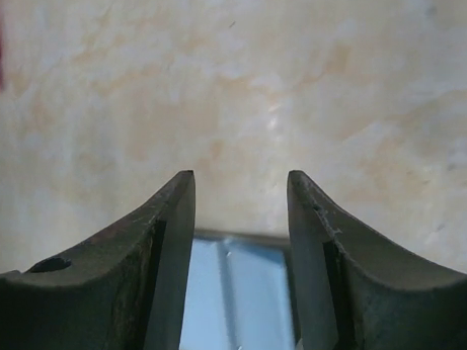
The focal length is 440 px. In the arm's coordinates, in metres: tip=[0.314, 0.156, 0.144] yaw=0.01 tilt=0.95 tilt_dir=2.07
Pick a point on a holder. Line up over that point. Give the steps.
Holder: at (238, 301)
Where the gripper would land: (366, 140)
Offset right in the image ≈ -0.085 m
Offset up in the image ≈ -0.119 m
Image right, in the arm's axes = (cos(yaw), sin(yaw)) = (cos(0.01), sin(0.01)) = (1.000, 0.010)
Image up, in the arm's axes = (-sin(yaw), cos(yaw)) = (-0.010, 1.000)
Move = offset right × image right + offset up × image up = -0.085 × (1.000, 0.010) + (-0.119) × (-0.010, 1.000) = (-0.084, -0.120) m
Goal = tip + move = (0.314, 0.156) + (-0.084, -0.120) = (0.230, 0.036) m
Distance to move = √((-0.084)² + (-0.120)²) = 0.146 m
Already lined up (within 0.02 m)? 0.146 ≥ 0.02, so no
